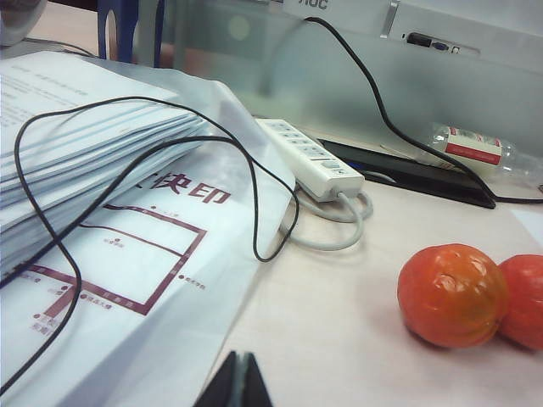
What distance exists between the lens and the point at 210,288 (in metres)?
0.28

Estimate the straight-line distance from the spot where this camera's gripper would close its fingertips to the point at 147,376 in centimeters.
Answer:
16.6

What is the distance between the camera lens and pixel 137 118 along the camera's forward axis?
1.176ft

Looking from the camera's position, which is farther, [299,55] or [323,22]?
[299,55]

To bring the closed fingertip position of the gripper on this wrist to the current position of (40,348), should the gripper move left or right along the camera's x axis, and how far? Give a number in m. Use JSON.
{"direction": "left", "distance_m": 0.123}

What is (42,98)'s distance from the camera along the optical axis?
362mm

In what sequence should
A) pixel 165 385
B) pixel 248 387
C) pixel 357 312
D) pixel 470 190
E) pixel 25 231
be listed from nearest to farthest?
pixel 248 387 → pixel 165 385 → pixel 25 231 → pixel 357 312 → pixel 470 190

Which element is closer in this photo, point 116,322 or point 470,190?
point 116,322

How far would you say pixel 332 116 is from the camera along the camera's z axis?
2.154 ft

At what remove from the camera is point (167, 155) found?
1.229ft

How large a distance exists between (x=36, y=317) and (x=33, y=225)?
0.07 m

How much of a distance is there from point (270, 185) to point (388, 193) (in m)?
0.20

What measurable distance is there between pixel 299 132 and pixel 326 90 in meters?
0.14

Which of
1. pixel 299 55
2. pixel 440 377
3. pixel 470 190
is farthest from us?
pixel 299 55

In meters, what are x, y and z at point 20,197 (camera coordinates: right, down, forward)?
(-0.170, -0.004, 0.255)

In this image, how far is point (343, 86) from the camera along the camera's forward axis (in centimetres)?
62.7

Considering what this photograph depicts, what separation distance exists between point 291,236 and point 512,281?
189mm

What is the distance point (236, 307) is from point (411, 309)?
0.429 feet

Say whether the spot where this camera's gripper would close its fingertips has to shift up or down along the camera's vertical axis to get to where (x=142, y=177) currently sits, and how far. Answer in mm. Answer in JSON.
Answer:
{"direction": "up", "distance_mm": 63}

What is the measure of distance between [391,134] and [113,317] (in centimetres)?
54.2

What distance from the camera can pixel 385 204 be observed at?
1.598 ft

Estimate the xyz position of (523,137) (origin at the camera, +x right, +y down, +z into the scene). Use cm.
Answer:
(39.3, -10.7, 62.3)

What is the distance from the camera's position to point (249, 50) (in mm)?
619

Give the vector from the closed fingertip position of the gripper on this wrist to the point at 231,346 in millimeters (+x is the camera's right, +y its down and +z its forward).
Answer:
(-24, 61, 173)

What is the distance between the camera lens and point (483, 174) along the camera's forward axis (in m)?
0.60

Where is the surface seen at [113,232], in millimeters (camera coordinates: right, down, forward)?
(-128, 22, 300)
